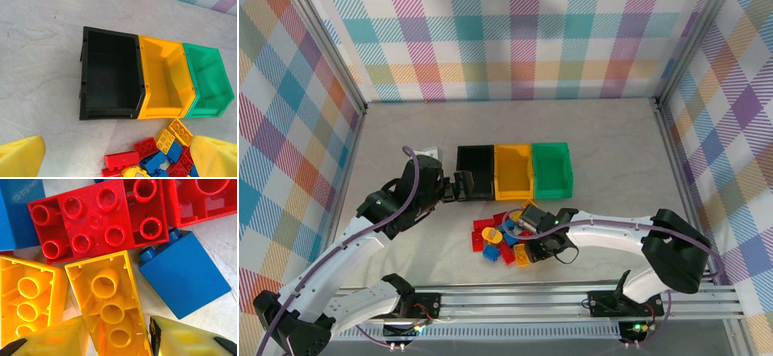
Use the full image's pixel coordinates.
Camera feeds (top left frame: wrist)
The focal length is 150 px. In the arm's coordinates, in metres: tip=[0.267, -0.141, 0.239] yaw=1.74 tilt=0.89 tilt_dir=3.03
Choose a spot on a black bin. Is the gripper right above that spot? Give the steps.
Black bin: at (107, 77)
Where the gripper would land: (81, 147)
Error right in the picture ≈ 0.049 m
Error up in the picture ≈ 0.156 m
Picture right, in the arm's axes = (cos(yaw), sin(yaw)) = (cos(1.74), sin(1.74)) = (-0.168, 0.986)
Picture up, in the arm's axes = (-sin(yaw), cos(yaw)) = (-0.986, -0.168)
Move = error right × picture right + error up × picture up = 0.049 × (-0.168, 0.986) + 0.156 × (-0.986, -0.168) = (-0.162, 0.022) m
New position = tip + move = (0.267, -0.141) + (-0.162, 0.022) = (0.105, -0.119) m
Distance to move = √((-0.162)² + 0.022²) = 0.163 m
Lined up (within 0.02 m)? 0.163 ≥ 0.02, so no
